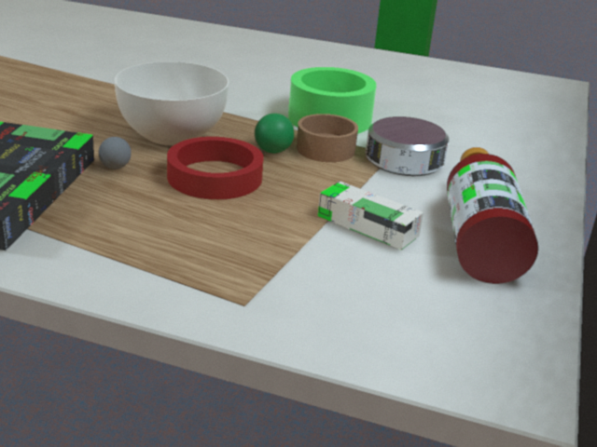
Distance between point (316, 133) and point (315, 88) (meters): 0.101 meters
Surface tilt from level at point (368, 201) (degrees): 0°
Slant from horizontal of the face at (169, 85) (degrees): 74°
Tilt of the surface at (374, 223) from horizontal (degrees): 90°
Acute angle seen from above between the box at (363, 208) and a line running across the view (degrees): 36°
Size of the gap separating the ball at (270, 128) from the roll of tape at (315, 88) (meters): 0.053 meters
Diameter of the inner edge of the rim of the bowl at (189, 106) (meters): 0.119 meters
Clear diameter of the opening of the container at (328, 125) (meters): 0.057 meters
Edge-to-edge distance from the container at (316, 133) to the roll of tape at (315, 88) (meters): 0.011 meters
